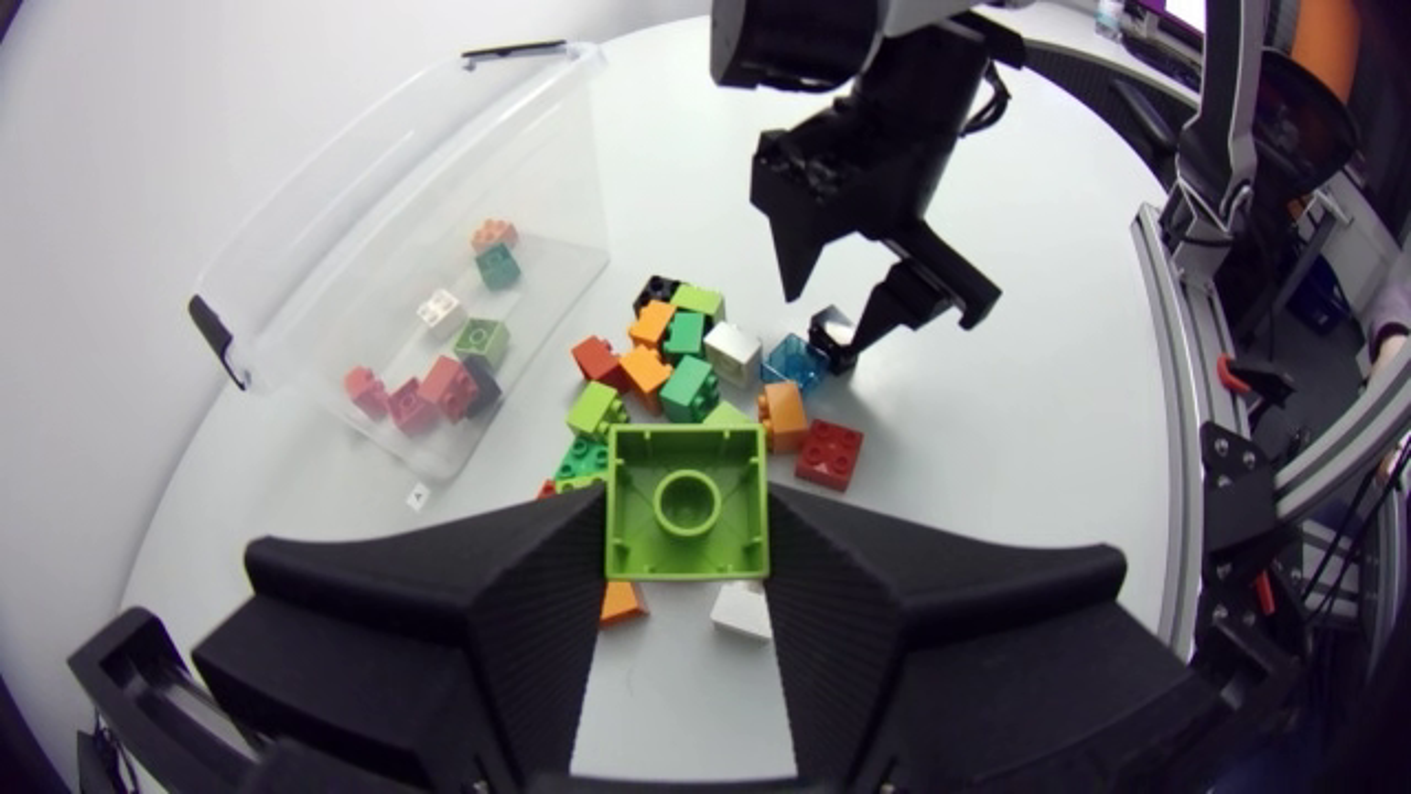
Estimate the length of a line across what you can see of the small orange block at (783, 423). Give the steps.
True span ≈ 3.9 cm
Edges: (774, 385), (791, 451)
Span in pixels = √((791 - 774)² + (451 - 385)²) = 68 px
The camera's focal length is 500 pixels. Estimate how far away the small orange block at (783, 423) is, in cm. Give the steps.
Depth = focal length · true span / span in pixels = 500 · 3.9 / 68 = 28.7 cm
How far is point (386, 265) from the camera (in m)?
0.200
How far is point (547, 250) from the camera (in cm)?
32.1
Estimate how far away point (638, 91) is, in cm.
60.5
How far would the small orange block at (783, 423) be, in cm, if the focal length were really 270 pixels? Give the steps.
Depth = focal length · true span / span in pixels = 270 · 3.9 / 68 = 15.5 cm
